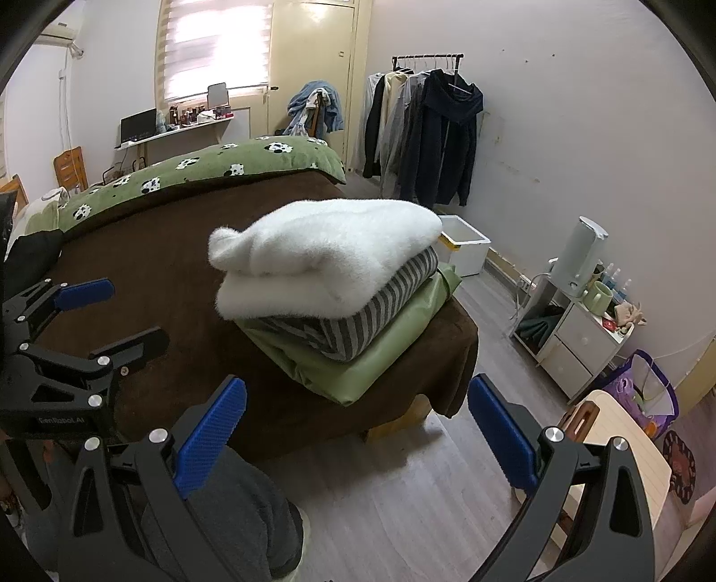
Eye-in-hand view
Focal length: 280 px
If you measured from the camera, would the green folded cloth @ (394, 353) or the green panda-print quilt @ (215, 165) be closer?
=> The green folded cloth.
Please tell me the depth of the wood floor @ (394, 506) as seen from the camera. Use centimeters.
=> 57.4 cm.
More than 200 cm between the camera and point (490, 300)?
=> No.
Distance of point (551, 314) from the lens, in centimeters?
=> 101.7 cm.
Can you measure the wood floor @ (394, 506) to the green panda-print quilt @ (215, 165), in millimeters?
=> 1362 mm.
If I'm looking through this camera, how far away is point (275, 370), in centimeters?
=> 38.9 cm.
